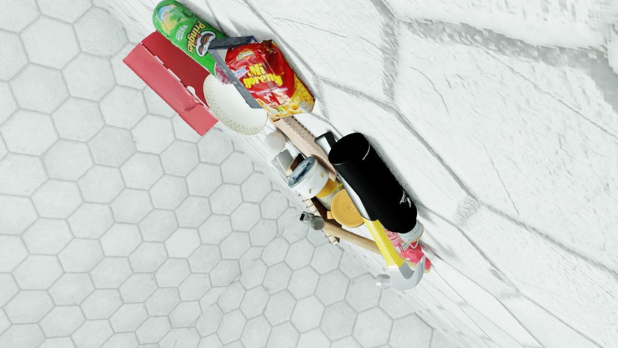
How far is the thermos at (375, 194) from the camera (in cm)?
68.7
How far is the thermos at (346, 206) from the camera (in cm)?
97.3
